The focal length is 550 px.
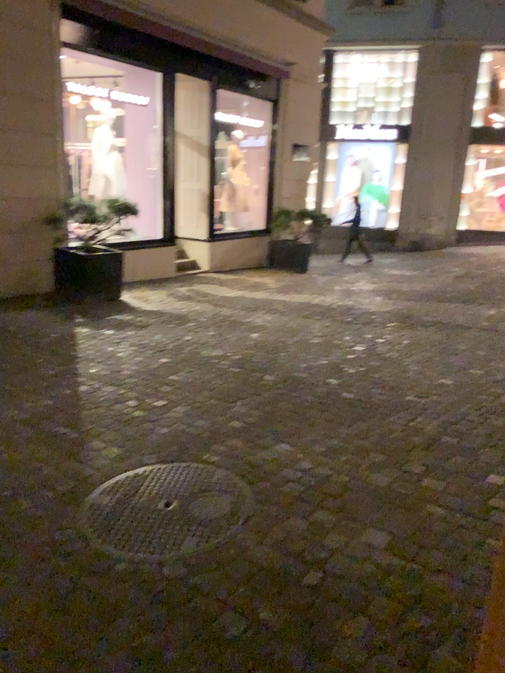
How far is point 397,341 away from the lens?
4703mm

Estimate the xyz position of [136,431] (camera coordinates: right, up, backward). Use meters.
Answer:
(-0.60, -0.54, -2.92)

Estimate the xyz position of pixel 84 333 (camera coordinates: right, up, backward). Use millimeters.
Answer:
(-1428, -41, -4734)

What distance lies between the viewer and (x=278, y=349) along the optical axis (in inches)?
174

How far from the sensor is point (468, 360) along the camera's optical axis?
4270mm

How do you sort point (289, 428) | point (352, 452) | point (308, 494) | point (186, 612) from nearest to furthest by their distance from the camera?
point (186, 612) < point (308, 494) < point (352, 452) < point (289, 428)

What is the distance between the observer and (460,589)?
1778 millimetres

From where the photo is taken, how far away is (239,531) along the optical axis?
2.06 meters

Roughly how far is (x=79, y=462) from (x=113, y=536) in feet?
2.04

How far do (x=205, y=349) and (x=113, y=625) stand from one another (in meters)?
2.85

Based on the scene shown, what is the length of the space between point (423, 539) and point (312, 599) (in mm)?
539

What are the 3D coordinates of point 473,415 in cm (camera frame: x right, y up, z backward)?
(130, -50, -324)

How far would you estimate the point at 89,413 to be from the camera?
315 cm

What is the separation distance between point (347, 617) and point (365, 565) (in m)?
0.25

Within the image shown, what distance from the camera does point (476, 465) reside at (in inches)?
103

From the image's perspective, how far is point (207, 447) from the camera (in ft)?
9.02

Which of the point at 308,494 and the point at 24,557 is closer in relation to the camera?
the point at 24,557

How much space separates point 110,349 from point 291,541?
271 centimetres

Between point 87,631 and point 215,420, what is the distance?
1.53 m

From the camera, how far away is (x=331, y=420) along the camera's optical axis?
10.2ft

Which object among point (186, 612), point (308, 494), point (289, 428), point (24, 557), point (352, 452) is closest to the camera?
point (186, 612)

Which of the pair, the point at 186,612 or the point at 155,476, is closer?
the point at 186,612
